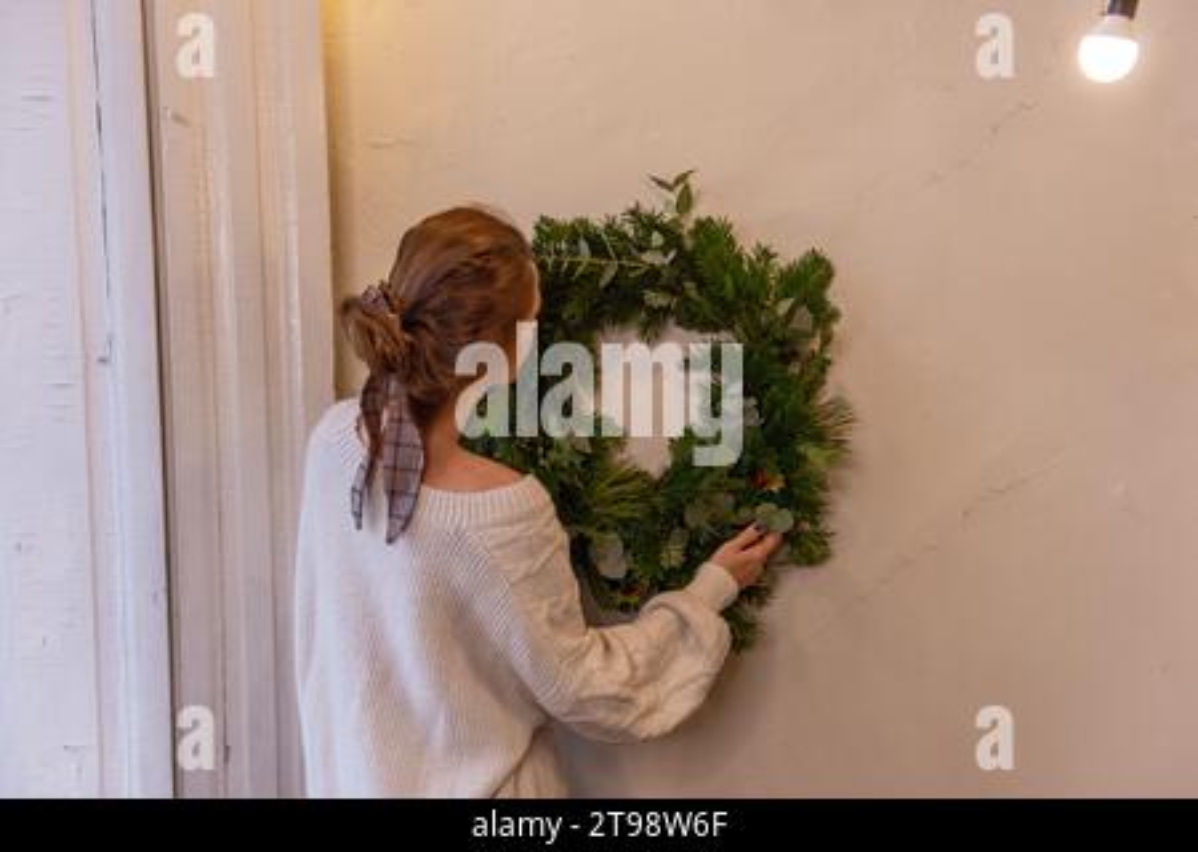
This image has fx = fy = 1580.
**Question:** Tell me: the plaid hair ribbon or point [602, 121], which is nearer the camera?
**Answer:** The plaid hair ribbon

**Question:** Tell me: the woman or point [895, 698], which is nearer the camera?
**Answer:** The woman

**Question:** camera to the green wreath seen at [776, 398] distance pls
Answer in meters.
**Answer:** 2.02 m

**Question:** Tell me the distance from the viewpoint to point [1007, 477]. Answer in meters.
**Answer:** 2.11 m

